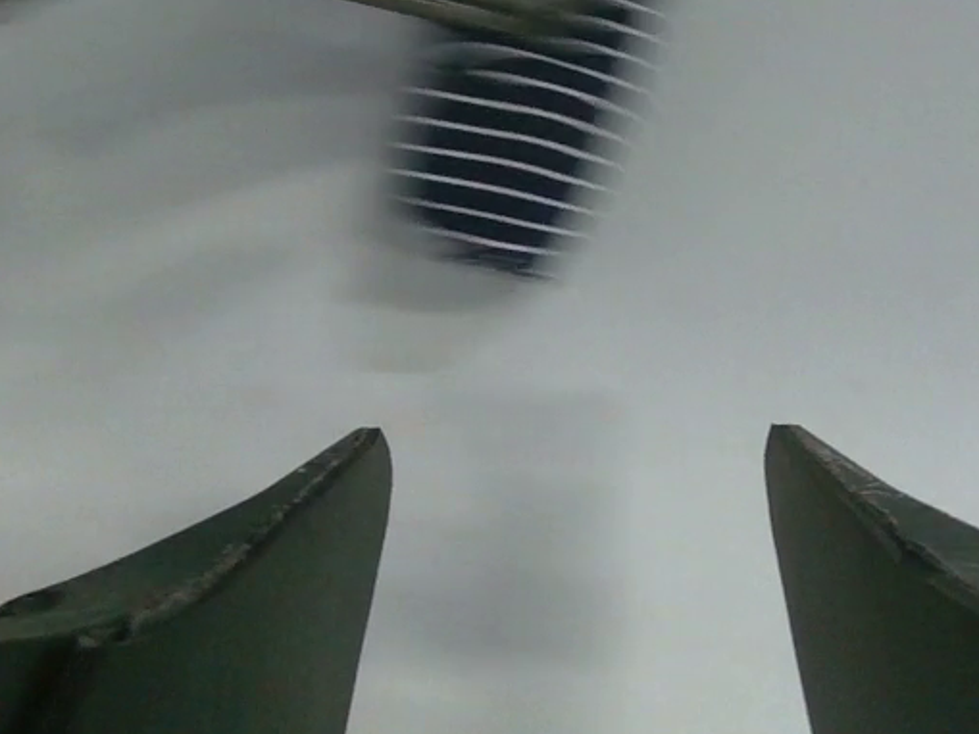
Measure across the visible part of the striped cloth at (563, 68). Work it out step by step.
Physical span ≈ 5.6 cm
Endpoints: (434, 35), (642, 89)
Span in pixels = sqrt((642 - 434)^2 + (89 - 35)^2) = 215 px
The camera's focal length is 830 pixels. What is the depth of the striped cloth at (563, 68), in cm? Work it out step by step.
Distance = focal length * physical span / span in pixels = 830 * 5.6 / 215 = 21.6 cm
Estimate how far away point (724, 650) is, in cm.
20.8
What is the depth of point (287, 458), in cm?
25.9
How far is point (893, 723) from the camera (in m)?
0.089
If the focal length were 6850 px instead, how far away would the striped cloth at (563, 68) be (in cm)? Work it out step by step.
Distance = focal length * physical span / span in pixels = 6850 * 5.6 / 215 = 178.4 cm
